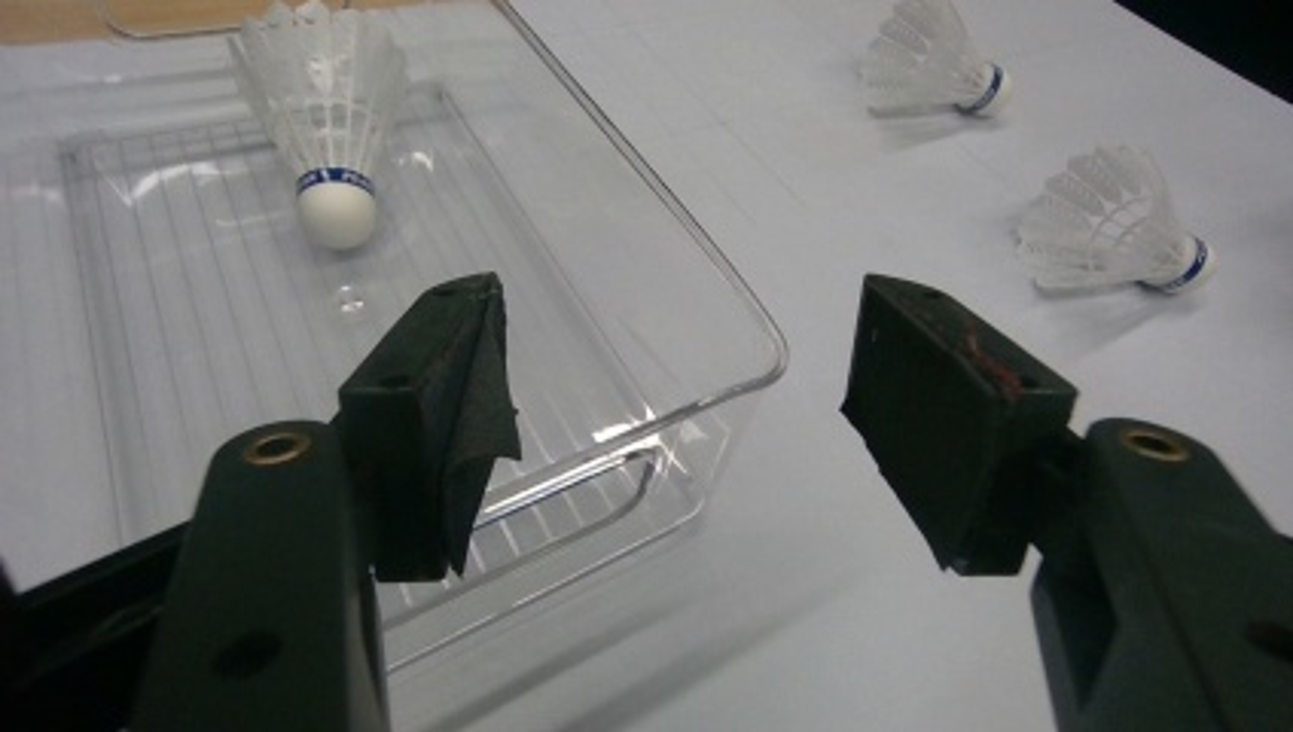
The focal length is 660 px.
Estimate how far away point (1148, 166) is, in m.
0.270
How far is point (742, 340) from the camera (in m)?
0.253
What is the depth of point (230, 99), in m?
0.295
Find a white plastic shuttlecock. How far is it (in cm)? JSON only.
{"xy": [321, 74], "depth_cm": 23.2}
